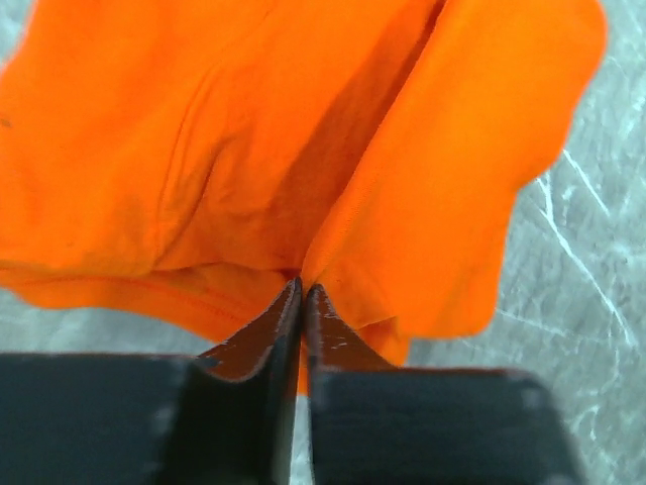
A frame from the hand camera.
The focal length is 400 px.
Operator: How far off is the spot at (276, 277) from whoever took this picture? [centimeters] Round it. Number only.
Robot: 18
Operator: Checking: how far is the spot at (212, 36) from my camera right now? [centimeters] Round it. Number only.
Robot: 16
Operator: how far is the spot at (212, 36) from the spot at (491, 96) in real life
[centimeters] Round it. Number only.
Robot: 12
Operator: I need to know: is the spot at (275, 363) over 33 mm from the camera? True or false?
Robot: true
